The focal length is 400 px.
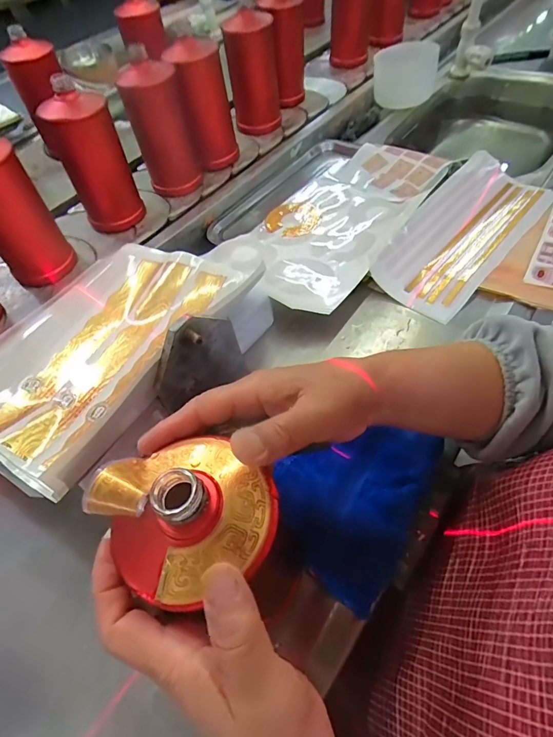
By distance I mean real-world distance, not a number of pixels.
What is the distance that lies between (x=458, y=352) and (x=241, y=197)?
0.538m

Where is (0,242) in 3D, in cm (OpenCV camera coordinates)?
(-35.9, -16.4, 51.6)

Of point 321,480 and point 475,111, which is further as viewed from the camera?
point 475,111

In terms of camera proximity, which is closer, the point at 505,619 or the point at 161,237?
the point at 505,619

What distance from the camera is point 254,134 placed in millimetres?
780

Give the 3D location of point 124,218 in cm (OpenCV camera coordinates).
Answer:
(-23.8, -23.6, 62.1)

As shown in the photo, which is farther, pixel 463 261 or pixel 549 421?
pixel 463 261

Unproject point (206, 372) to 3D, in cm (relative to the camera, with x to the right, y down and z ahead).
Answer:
(-7.0, 0.4, 39.8)

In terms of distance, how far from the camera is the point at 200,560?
0.190 m

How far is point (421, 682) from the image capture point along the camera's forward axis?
0.922 ft

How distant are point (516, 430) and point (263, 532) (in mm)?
202

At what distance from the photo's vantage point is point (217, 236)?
61.1 centimetres

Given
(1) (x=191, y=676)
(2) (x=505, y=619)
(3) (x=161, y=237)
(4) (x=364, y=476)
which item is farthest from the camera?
(3) (x=161, y=237)

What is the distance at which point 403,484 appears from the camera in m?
0.329

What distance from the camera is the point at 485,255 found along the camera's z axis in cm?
53.0

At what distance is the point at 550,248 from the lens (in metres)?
0.514

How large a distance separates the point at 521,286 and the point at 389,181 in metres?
0.312

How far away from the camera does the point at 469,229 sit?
0.561 meters

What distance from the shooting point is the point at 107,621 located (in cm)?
19.0

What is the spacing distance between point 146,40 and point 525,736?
108.8 centimetres

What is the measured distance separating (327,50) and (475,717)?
3.975 feet

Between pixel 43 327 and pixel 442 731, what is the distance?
1.710 ft

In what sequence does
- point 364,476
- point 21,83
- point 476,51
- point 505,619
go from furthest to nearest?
point 476,51
point 21,83
point 364,476
point 505,619
